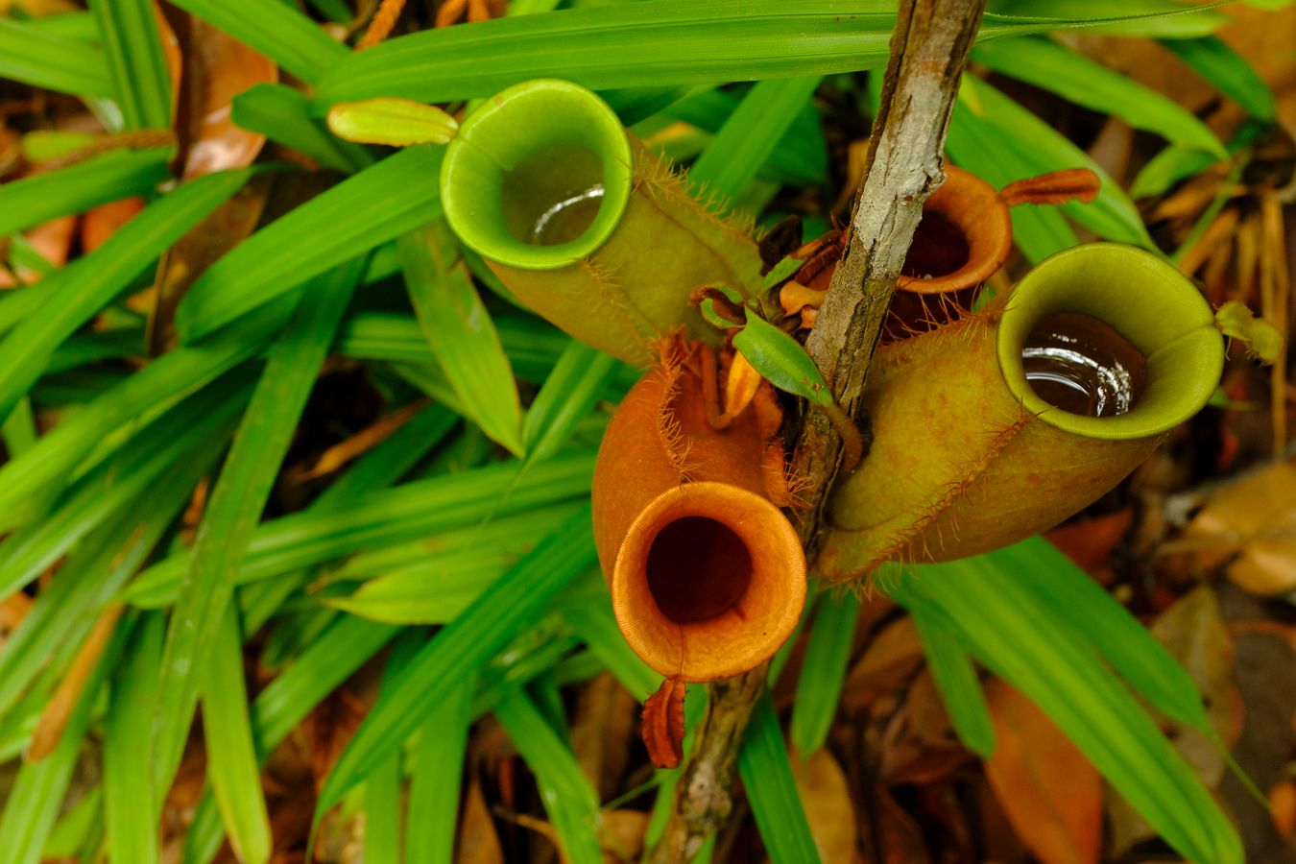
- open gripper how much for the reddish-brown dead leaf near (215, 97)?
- It measures about 0.7 inches.
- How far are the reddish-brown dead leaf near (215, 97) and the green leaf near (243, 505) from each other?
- Just about 3.0 inches.
